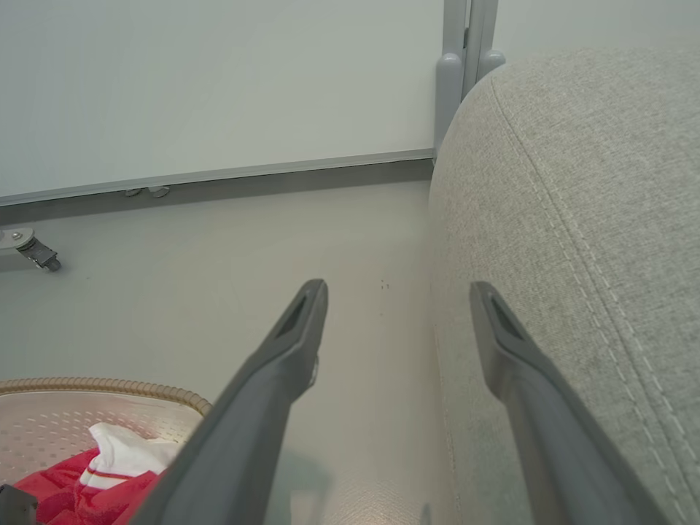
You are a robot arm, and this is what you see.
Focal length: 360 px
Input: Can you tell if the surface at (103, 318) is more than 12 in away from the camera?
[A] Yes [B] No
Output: [A] Yes
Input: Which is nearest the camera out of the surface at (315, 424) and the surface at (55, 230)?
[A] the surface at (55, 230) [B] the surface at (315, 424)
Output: [B] the surface at (315, 424)
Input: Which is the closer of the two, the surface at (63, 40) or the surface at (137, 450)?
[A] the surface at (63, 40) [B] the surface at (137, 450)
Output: [B] the surface at (137, 450)
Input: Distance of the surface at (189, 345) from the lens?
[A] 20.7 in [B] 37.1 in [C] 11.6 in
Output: [A] 20.7 in
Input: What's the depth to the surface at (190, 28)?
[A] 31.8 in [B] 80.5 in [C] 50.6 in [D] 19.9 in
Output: [D] 19.9 in
